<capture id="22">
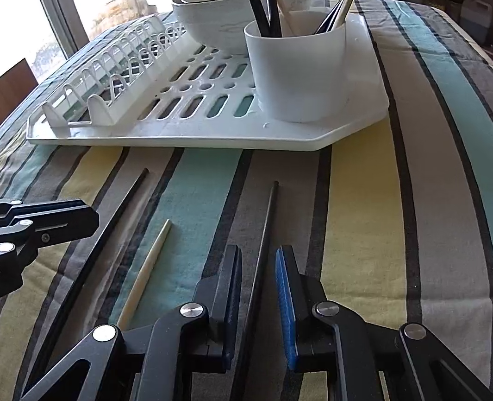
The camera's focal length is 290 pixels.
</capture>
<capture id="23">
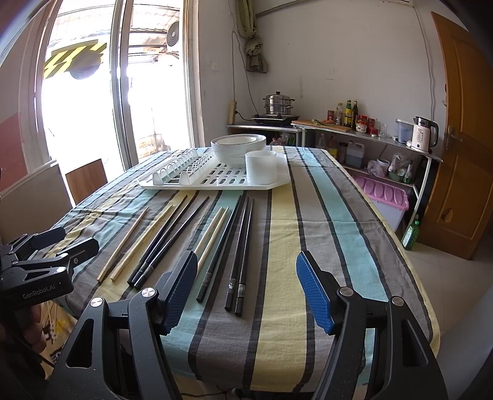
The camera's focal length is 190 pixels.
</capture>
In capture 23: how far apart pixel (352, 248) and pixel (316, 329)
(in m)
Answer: 0.141 m.
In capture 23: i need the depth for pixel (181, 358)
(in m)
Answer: 0.121 m.
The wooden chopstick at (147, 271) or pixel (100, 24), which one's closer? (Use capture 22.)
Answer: The wooden chopstick at (147, 271).
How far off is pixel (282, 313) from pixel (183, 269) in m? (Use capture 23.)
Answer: 0.124 m.
